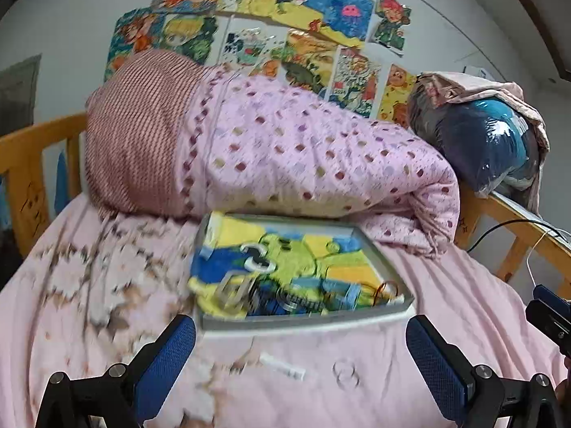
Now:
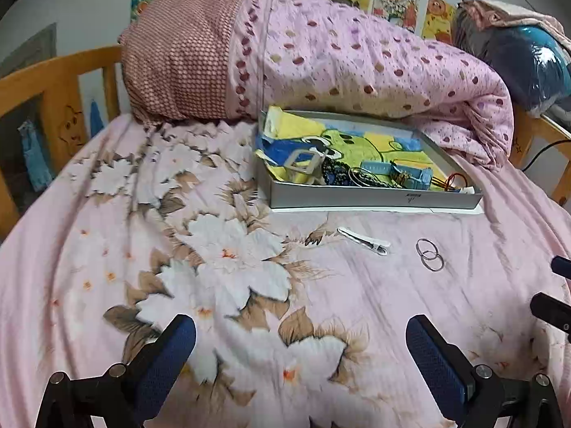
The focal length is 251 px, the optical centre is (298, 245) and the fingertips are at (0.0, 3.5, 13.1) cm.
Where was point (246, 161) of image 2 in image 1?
[185, 277]
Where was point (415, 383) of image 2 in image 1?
out of view
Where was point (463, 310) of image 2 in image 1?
[371, 427]
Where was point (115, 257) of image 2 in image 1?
[76, 368]
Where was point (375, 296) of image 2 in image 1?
[285, 420]
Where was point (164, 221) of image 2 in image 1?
[113, 341]
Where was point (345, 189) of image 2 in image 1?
[267, 321]
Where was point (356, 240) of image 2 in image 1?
[275, 368]
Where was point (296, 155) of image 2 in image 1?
[228, 277]
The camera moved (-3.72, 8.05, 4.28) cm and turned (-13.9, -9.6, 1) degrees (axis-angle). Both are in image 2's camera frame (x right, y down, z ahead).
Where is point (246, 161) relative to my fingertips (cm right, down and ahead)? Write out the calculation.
In image 1: (185, 277)
Lens distortion: too large to triangulate
Depth: about 33.3 cm
Right of the camera: about -7.2 cm
Down from the camera: about -11.8 cm
Offset = (right, down, depth) - fingertips = (-7.2, -11.8, 33.3) - (0.0, 3.5, 13.1) = (-7.2, -15.3, 20.2) cm
Would closing now pinch that exact spot? no
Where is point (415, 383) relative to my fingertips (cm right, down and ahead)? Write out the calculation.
In image 1: out of view, so can't triangulate
Depth: about 15.0 cm
Right of the camera: about 8.7 cm
Down from the camera: about 10.2 cm
Offset = (right, down, depth) - fingertips = (8.7, 10.2, 15.0) - (0.0, 3.5, 13.1) = (8.7, 6.7, 1.9) cm
Would closing now pinch that exact spot? no
